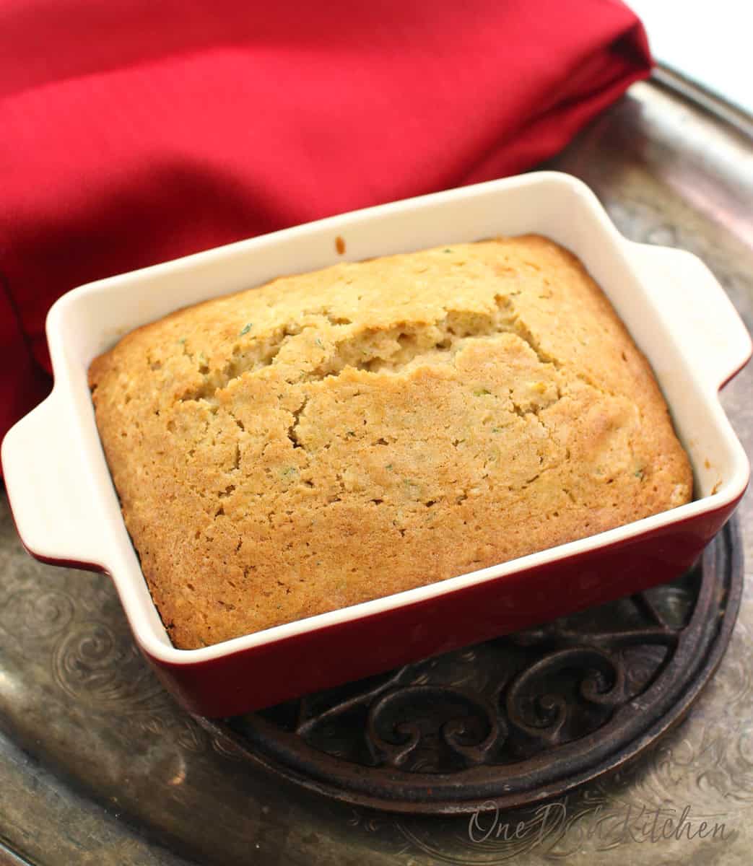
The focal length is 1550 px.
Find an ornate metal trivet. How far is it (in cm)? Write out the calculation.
Location: (510, 705)
Edge pixels: (255, 761), (731, 627)
Span in pixels = sqrt((731 - 255)**2 + (761 - 627)**2) = 495 px
Real span ~ 12.3 cm
Distance from the camera = focal length * real span / span in pixels = 1550 * 12.3 / 495 = 38.5 cm
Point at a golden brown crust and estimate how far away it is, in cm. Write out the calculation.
Location: (380, 430)
Edge pixels: (115, 482), (653, 378)
Span in pixels = sqrt((653 - 115)**2 + (482 - 378)**2) = 548 px
Real span ~ 13.5 cm
Distance from the camera = focal length * real span / span in pixels = 1550 * 13.5 / 548 = 38.2 cm
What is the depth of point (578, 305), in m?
0.41
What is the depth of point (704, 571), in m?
0.40
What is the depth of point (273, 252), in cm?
40.9
